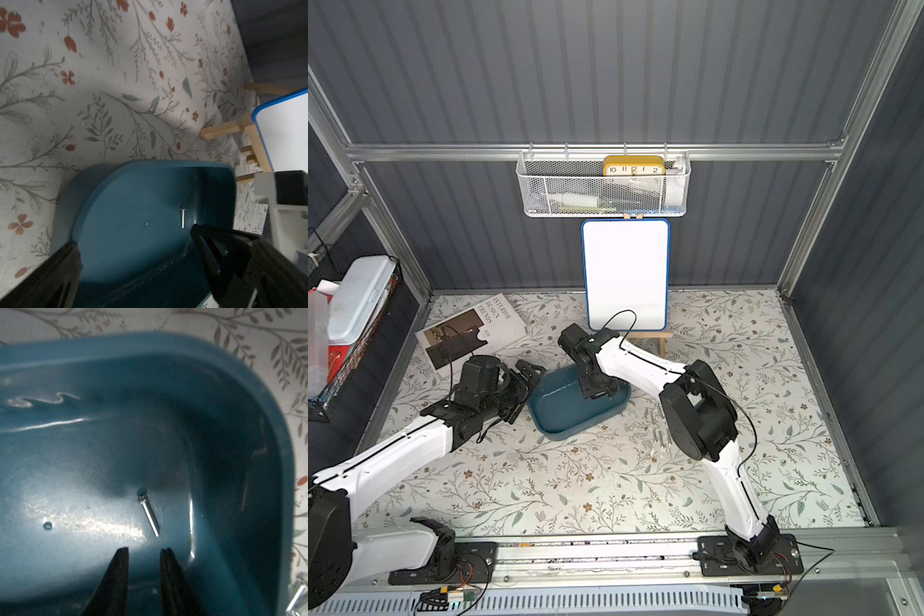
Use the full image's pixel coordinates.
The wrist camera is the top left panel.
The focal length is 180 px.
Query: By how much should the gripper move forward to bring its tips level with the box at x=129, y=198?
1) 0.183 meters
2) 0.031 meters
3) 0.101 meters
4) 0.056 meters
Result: 3) 0.101 meters
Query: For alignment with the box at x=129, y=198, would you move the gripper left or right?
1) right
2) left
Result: 2) left
